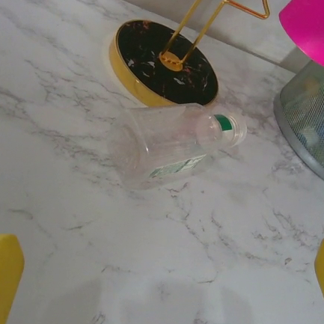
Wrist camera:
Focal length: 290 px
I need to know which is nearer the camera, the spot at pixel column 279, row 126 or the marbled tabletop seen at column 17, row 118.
marbled tabletop seen at column 17, row 118
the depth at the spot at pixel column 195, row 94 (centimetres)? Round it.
37
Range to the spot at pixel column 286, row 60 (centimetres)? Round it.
61
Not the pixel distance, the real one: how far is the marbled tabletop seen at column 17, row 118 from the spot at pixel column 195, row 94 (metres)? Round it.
0.21
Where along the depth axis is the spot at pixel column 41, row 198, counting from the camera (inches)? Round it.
9
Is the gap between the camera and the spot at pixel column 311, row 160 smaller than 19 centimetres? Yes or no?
No
